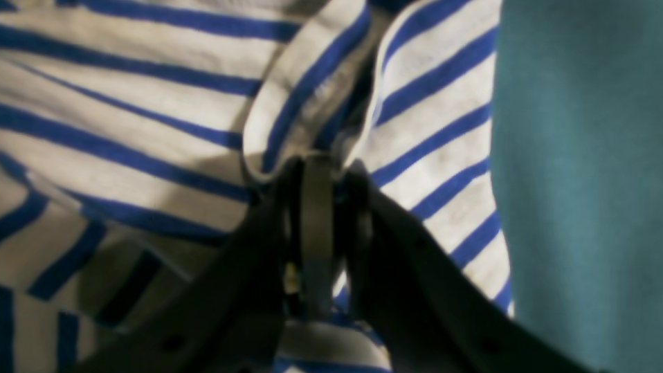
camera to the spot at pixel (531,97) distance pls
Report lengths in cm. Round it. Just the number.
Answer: 11
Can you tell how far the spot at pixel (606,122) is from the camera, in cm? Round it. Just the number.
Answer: 12
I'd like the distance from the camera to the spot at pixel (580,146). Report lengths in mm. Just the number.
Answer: 117
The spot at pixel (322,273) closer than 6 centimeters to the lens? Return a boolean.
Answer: false
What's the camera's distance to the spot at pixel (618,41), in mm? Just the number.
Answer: 108
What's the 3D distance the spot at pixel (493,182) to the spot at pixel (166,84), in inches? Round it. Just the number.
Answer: 4
